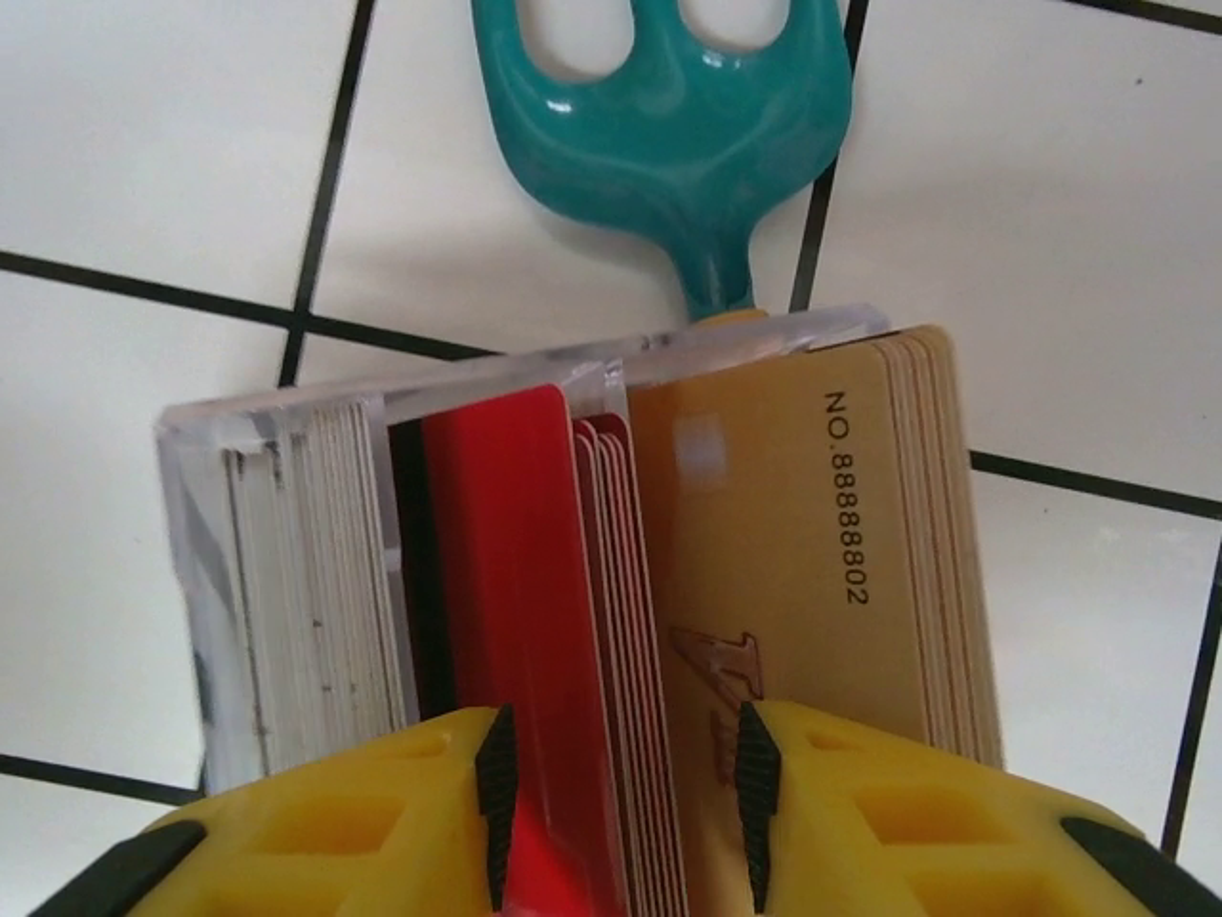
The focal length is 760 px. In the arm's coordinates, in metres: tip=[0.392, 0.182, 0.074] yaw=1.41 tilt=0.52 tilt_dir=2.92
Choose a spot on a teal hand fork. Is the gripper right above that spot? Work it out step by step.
Teal hand fork: at (673, 151)
Going straight down, the gripper lands at: (616, 650)
Gap right in the picture ~ 0.014 m
Gap up in the picture ~ 0.100 m
Picture right, in the arm's axes = (cos(yaw), sin(yaw)) = (cos(1.41), sin(1.41)) = (0.160, 0.987)
Picture up, in the arm's axes = (-sin(yaw), cos(yaw)) = (-0.987, 0.160)
Move = gap right * picture right + gap up * picture up = 0.014 * (0.160, 0.987) + 0.100 * (-0.987, 0.160) = (-0.096, 0.030) m
Goal = tip + move = (0.392, 0.182) + (-0.096, 0.030) = (0.296, 0.212) m
Length of the move = sqrt((-0.096)**2 + 0.030**2) = 0.101 m
Lined up (within 0.02 m)? 0.101 >= 0.02, so no
